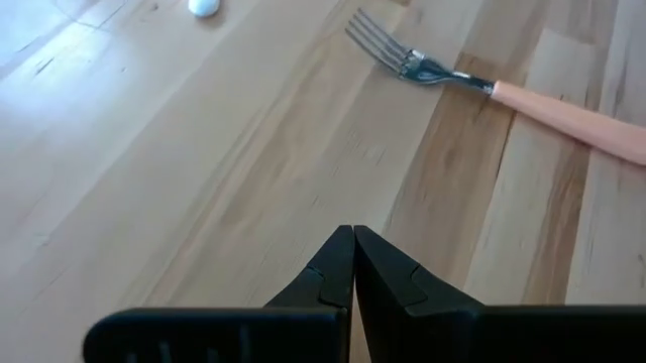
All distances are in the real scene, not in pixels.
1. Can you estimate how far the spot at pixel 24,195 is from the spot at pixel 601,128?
Approximately 0.301 meters.
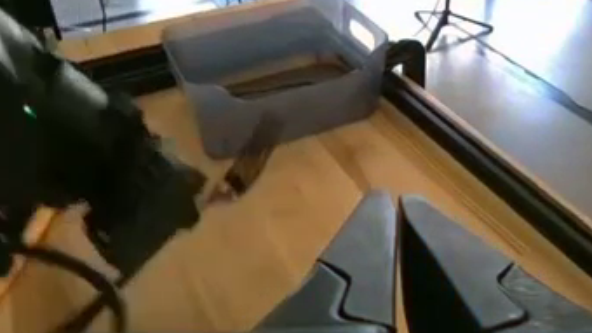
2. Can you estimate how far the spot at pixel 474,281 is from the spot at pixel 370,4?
Approximately 2.961 meters.
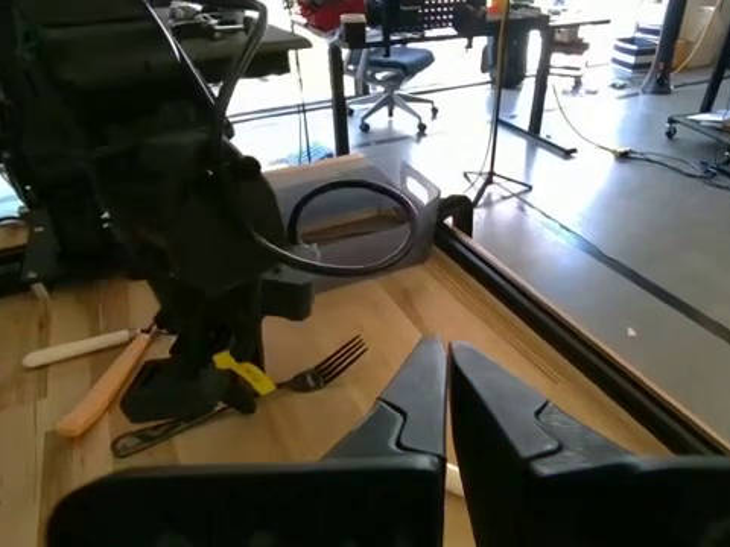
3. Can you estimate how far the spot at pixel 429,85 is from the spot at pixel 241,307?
Approximately 3.950 meters.
